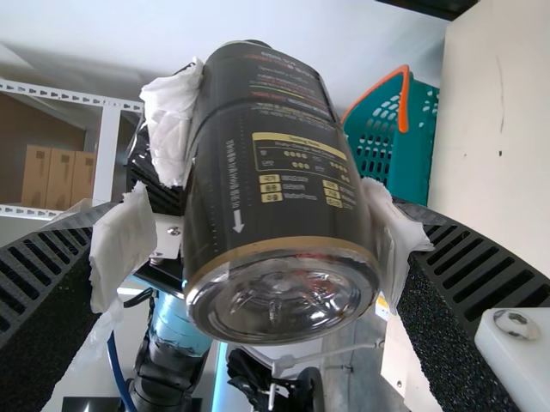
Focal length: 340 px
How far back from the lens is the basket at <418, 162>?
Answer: Around 52.5 cm.
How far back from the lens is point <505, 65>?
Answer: Around 40.6 cm.
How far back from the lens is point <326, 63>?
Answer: Around 84.0 cm.
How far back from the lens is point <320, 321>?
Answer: Around 11.2 cm.
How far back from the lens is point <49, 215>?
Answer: Around 101.5 cm.
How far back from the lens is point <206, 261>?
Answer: Around 8.6 cm.
